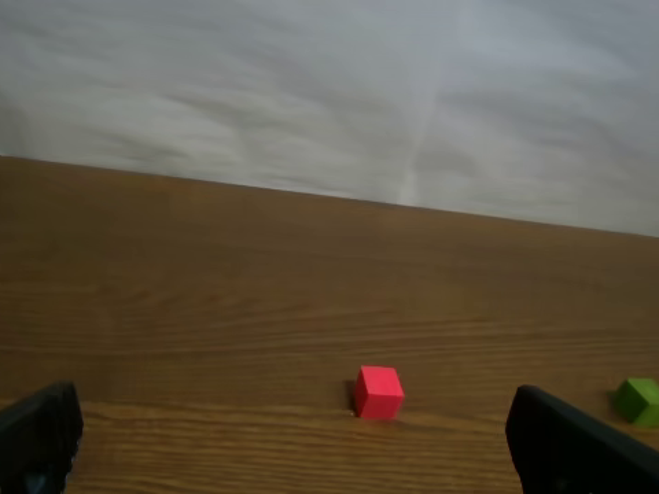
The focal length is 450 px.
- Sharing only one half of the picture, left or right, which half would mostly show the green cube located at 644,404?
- Right.
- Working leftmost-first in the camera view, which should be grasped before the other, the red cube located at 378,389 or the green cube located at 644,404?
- The red cube.
